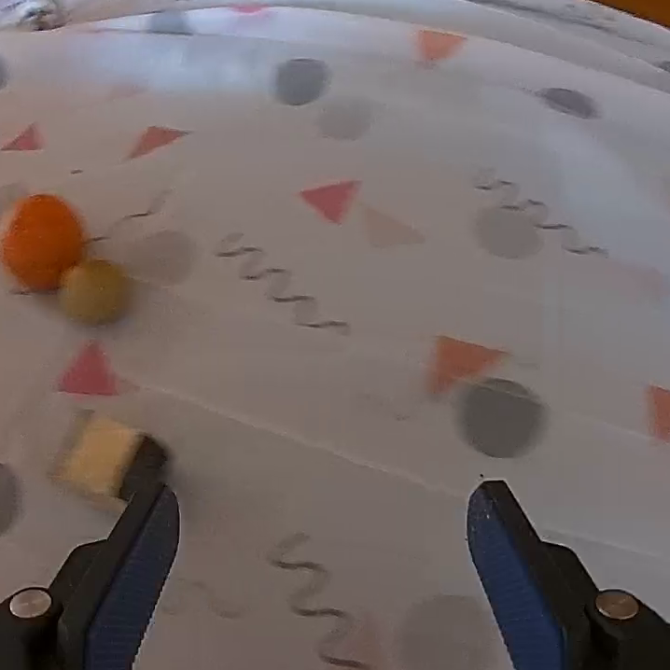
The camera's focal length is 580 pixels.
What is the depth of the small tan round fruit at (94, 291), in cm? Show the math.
Actual size ≈ 2.5 cm
Edge pixels: (87, 323), (103, 259)
Size in pixels = √((103 − 87)² + (323 − 259)²) = 66 px
Distance from the camera = focal length × actual size ÷ size in pixels = 580 × 2.5 ÷ 66 = 22.0 cm
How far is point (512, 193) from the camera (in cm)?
24.4
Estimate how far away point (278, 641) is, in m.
0.154
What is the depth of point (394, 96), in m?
0.272
